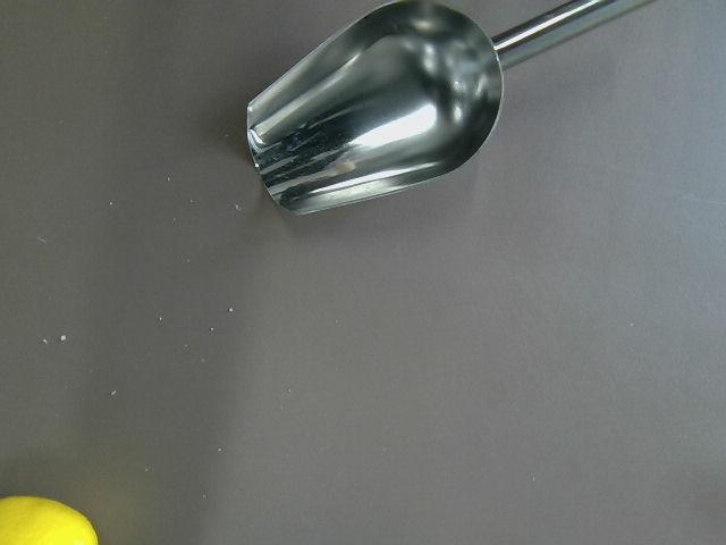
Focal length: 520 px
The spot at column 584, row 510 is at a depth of 34.0 centimetres.
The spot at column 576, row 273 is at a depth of 33.3 centimetres.
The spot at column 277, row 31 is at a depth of 31.9 centimetres.
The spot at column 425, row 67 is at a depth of 29.4 centimetres.
